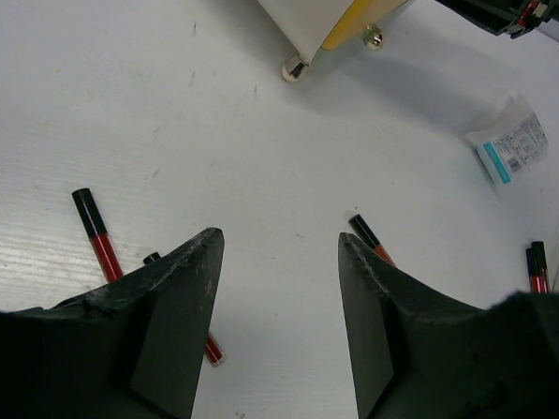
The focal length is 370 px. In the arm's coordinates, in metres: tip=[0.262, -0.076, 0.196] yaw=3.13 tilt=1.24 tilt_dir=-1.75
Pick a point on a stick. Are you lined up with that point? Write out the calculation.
Stick: at (96, 236)
Spot straight below the gripper: (188, 278)
Offset right in the image ≈ -0.073 m
Offset up in the image ≈ 0.026 m
Image right, in the arm's axes = (cos(yaw), sin(yaw)) = (cos(3.13), sin(3.13)) = (-1.000, 0.012)
Image up, in the arm's axes = (-sin(yaw), cos(yaw)) = (-0.012, -1.000)
Move = offset right × image right + offset up × image up = -0.073 × (-1.000, 0.012) + 0.026 × (-0.012, -1.000) = (0.073, -0.027) m
New position = tip + move = (0.262, -0.076) + (0.073, -0.027) = (0.335, -0.103) m
Length of the move = √(0.073² + (-0.027)²) = 0.078 m
Lined up (within 0.02 m)? 0.078 ≥ 0.02, so no
